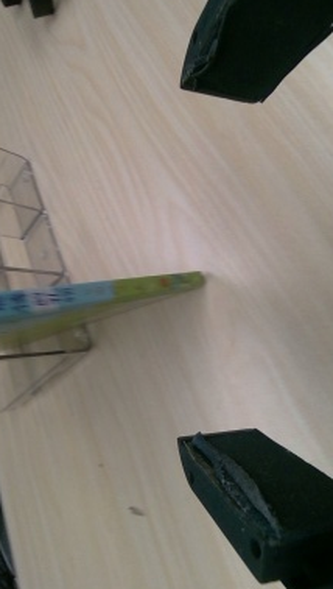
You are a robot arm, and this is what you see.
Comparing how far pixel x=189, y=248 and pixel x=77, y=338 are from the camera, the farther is pixel x=77, y=338.
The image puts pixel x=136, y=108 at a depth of 281 millimeters.
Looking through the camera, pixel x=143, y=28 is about 280 millimeters away.
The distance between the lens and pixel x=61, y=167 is 343 millimeters.
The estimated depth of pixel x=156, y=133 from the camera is 265 millimeters.
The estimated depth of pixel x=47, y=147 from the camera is 361 millimeters.
